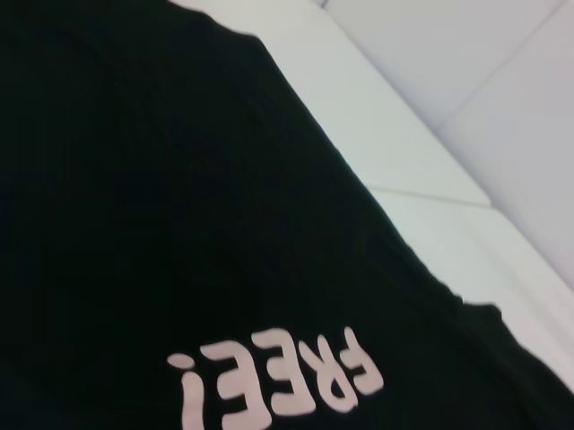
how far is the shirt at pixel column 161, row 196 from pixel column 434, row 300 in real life Somewhere around 281 millimeters.
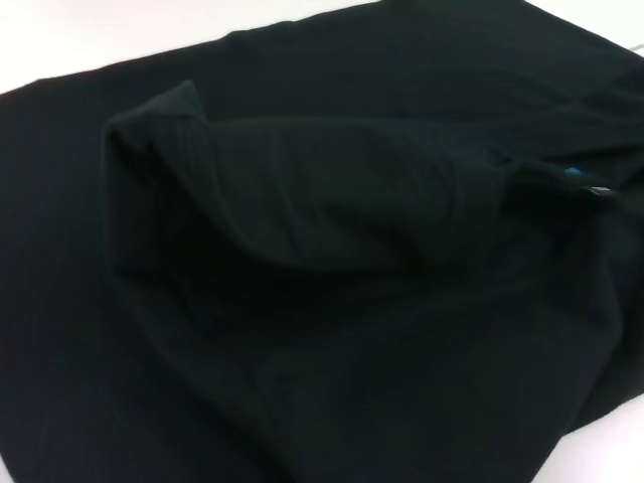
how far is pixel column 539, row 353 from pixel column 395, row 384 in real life Somewhere around 67 millimeters.
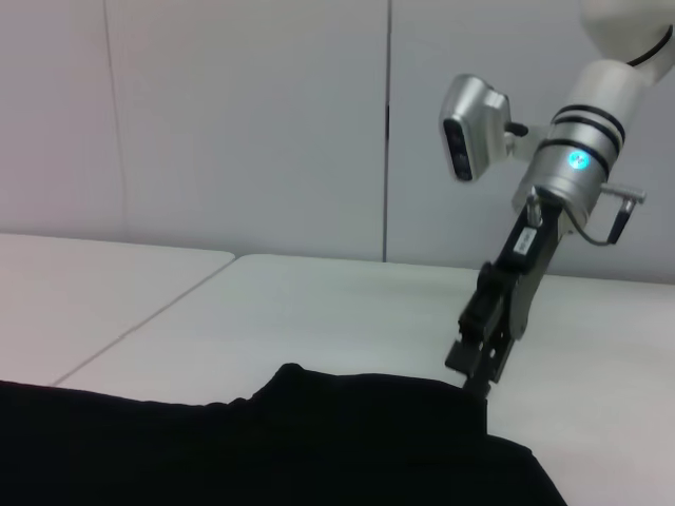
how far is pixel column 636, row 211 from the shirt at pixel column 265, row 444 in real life Somewhere around 592 millimeters.
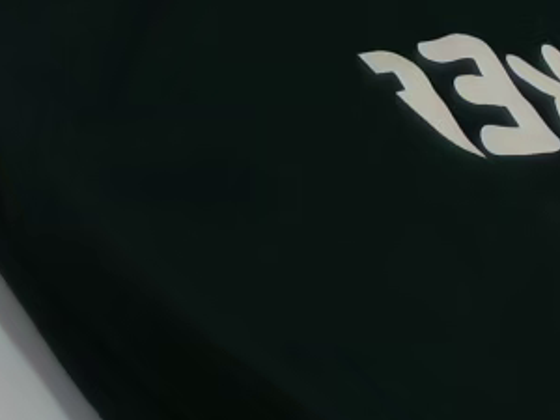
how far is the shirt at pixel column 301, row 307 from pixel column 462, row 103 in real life Somewhere around 122 millimeters.
